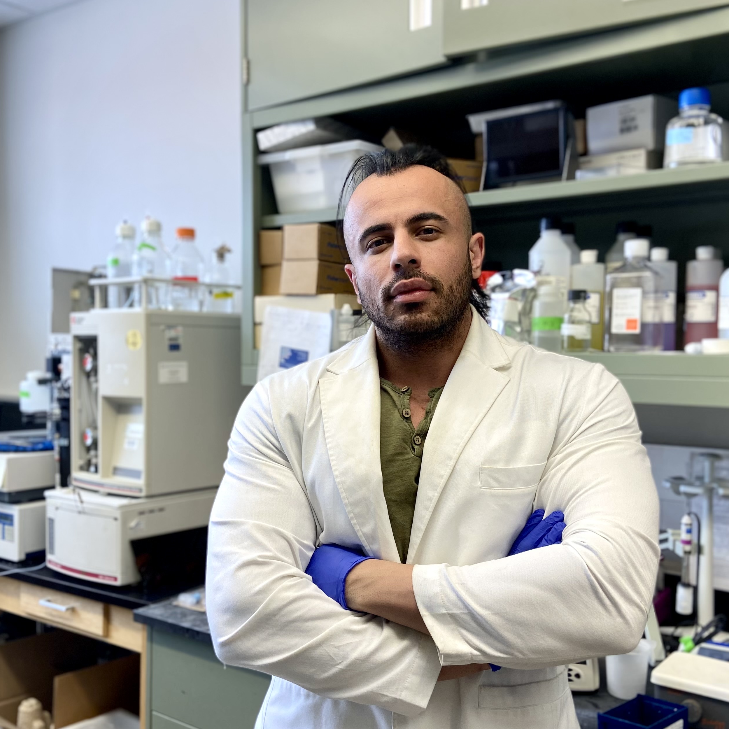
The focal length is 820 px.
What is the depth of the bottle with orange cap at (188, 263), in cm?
248.2
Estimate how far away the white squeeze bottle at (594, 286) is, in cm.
171.4
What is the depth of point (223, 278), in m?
2.535
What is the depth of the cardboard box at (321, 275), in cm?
200.2
